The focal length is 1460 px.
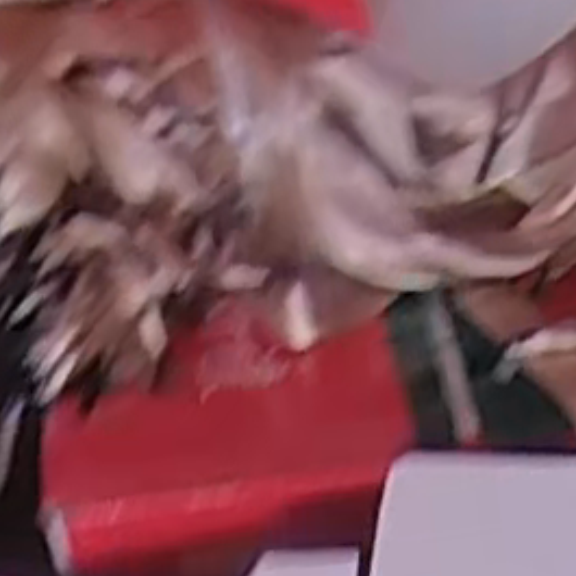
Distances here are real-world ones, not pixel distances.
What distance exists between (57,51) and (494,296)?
175mm

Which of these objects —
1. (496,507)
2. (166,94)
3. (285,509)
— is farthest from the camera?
(166,94)

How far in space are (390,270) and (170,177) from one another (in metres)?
0.08

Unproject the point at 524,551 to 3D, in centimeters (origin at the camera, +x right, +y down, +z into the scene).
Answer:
(6.8, 7.5, 41.2)

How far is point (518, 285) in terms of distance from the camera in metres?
0.52

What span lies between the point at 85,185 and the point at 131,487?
0.336 feet

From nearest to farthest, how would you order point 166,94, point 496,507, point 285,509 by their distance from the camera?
point 496,507, point 285,509, point 166,94

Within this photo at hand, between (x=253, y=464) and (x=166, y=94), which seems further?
(x=166, y=94)

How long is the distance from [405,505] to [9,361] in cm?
15.8

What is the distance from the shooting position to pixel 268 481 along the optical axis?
454mm

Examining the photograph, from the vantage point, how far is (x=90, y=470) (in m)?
0.46

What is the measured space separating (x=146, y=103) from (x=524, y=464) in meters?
0.18

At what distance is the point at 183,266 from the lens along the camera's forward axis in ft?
1.61

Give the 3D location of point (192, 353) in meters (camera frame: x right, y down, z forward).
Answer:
(-0.033, 0.023, 0.511)

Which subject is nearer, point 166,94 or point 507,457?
point 507,457

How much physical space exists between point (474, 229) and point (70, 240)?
14.2 cm

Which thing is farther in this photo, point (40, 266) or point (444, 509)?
point (40, 266)

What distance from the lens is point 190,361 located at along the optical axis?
1.670 ft

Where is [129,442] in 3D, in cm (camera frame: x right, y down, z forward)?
(-5.0, 4.9, 46.6)

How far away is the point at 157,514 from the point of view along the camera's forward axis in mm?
458

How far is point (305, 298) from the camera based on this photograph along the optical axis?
20.14 inches

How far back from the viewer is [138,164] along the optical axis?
49.5 centimetres

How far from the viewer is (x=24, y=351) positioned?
0.50 meters
